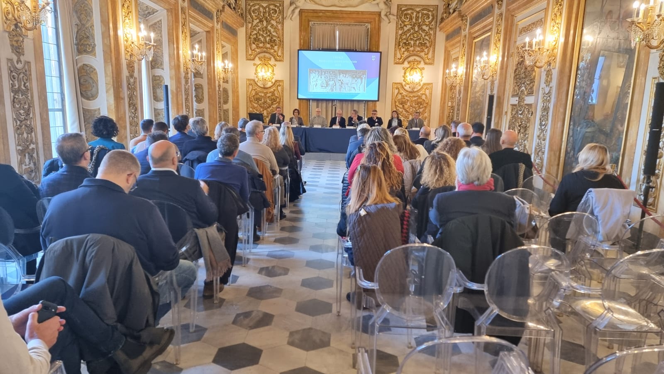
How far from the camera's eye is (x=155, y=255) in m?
2.17

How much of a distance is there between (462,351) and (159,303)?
1.94 metres

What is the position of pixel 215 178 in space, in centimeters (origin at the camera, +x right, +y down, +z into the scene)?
(-101, -7, 366)

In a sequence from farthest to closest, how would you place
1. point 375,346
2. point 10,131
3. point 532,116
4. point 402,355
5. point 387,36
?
point 387,36, point 532,116, point 10,131, point 402,355, point 375,346

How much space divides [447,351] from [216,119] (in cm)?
1035

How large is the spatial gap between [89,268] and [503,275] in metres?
1.87

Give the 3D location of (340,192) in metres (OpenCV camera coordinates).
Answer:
(0.15, 0.10, 7.82)

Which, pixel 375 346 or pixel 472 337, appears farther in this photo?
pixel 375 346

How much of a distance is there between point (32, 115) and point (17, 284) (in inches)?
105

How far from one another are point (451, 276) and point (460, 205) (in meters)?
0.50

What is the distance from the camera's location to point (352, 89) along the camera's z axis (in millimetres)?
13727

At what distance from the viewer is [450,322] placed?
2.59 metres

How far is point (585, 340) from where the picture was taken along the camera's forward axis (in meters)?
2.23

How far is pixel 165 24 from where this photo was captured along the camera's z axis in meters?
8.09

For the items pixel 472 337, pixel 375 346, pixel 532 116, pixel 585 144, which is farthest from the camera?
pixel 532 116

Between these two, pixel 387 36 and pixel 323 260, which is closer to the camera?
pixel 323 260

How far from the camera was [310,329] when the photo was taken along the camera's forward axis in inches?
122

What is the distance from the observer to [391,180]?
3.41 metres

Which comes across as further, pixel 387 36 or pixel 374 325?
pixel 387 36

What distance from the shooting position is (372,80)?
13680 mm

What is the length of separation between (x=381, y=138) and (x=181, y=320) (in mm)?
2763

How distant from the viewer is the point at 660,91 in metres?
3.49

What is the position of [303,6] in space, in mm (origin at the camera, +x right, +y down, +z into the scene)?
(-889, -5738, 13414)
